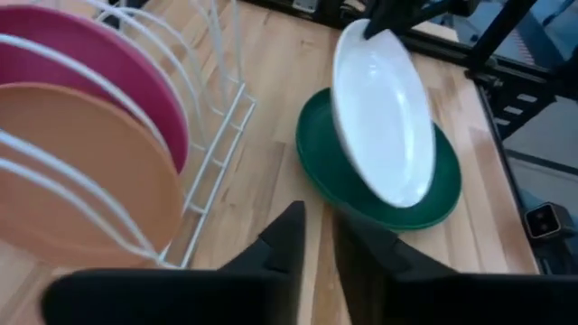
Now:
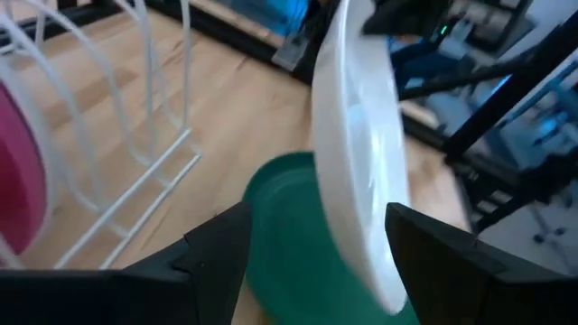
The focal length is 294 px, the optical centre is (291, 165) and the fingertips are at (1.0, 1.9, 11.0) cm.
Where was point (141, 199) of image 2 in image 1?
[227, 139]
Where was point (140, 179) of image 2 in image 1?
[223, 125]
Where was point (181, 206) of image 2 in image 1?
[252, 143]
